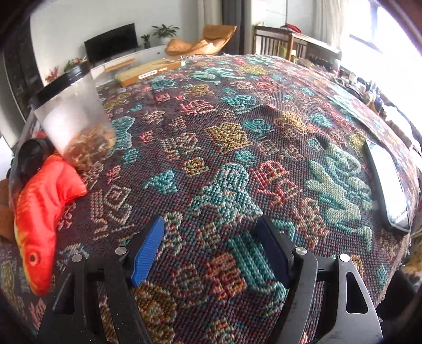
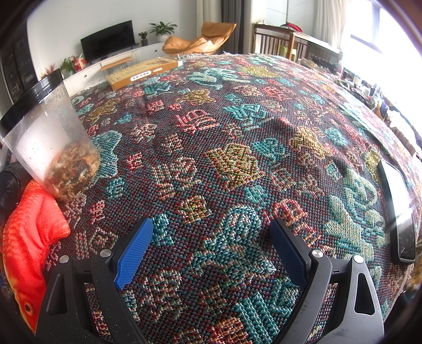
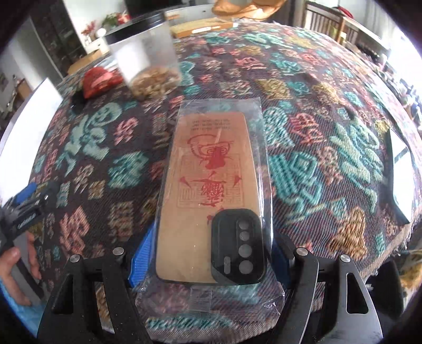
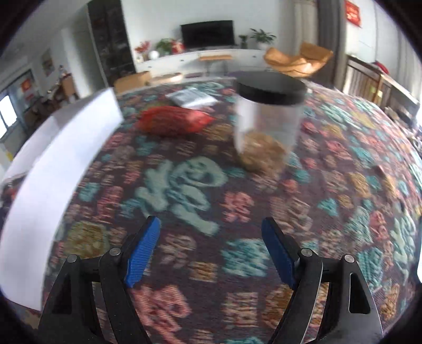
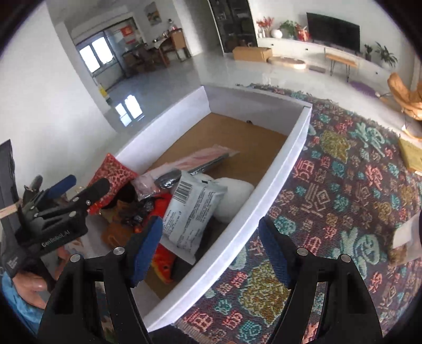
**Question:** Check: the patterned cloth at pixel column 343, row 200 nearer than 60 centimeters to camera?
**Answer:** Yep.

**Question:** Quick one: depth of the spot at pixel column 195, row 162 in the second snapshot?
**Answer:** 15.2 centimeters.

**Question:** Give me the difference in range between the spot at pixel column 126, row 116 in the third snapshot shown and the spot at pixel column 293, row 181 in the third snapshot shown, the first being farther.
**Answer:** 6.5 centimeters.

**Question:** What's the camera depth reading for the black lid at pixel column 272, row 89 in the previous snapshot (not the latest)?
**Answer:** 12.2 centimeters.

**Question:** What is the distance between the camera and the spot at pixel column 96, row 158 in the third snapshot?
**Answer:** 17.4 centimeters.

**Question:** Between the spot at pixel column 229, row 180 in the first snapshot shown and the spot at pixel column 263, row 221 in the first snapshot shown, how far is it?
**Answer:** 5.1 centimeters.

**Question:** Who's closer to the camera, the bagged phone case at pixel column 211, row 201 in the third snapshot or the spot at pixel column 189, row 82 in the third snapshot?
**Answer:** The bagged phone case at pixel column 211, row 201 in the third snapshot.

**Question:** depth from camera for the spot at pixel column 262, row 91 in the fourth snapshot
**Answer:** 12.5 centimeters.

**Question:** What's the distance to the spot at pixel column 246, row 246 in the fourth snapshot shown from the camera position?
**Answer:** 14.1 centimeters.

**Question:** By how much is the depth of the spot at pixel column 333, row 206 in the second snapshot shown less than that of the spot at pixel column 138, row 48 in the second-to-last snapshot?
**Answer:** 195.1 centimeters.

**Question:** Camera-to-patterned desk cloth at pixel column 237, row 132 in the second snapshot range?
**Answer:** 17.7 centimeters.

